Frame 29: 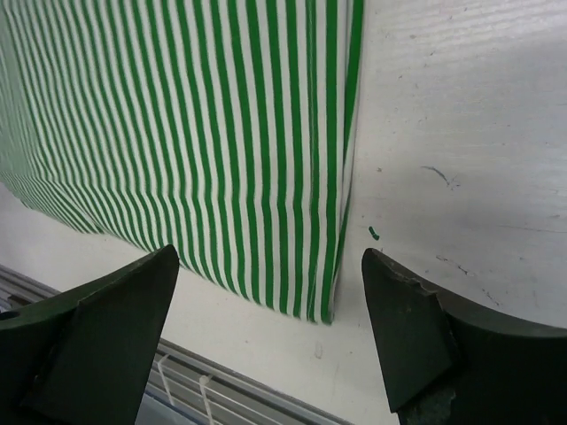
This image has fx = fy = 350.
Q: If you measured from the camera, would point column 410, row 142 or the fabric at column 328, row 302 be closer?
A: point column 410, row 142
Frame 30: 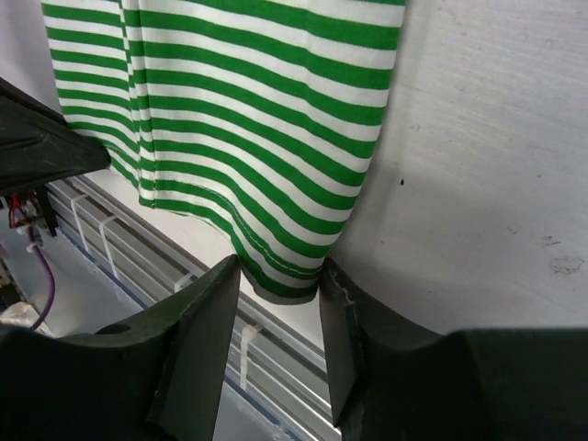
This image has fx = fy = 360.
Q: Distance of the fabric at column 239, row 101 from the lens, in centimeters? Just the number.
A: 13
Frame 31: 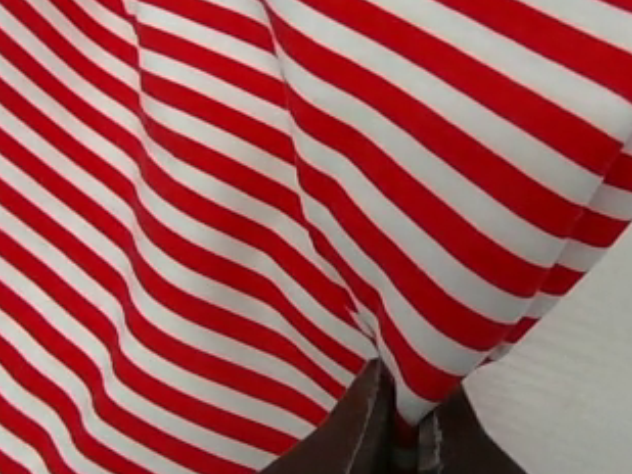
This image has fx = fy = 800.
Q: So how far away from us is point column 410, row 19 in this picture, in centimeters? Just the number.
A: 12
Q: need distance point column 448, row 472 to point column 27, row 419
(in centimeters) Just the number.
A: 15
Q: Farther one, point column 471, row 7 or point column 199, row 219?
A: point column 199, row 219
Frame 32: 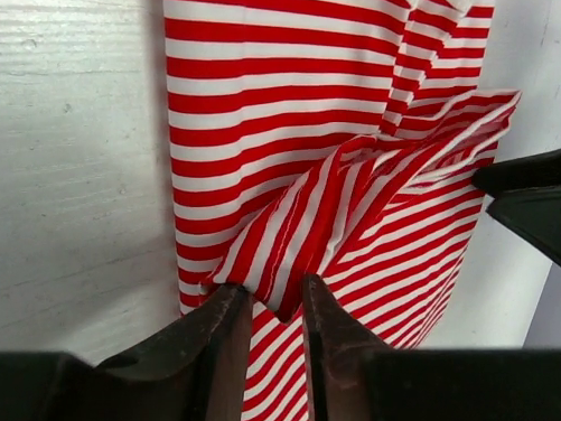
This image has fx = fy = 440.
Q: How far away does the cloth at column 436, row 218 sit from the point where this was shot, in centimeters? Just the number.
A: 25
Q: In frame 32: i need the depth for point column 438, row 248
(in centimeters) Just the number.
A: 26
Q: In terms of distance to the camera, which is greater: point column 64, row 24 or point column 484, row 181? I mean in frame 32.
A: point column 484, row 181
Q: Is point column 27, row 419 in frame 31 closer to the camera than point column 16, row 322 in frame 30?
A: yes
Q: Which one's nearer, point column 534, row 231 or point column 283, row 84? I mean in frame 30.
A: point column 534, row 231
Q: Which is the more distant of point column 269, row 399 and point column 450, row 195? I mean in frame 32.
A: point column 450, row 195
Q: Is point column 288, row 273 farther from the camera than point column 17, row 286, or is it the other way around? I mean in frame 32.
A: point column 288, row 273
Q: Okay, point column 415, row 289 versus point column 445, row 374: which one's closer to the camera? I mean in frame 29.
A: point column 445, row 374
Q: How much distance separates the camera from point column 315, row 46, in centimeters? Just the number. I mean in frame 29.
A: 16
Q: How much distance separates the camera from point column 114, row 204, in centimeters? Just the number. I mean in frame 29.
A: 31
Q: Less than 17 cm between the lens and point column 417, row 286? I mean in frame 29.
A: yes
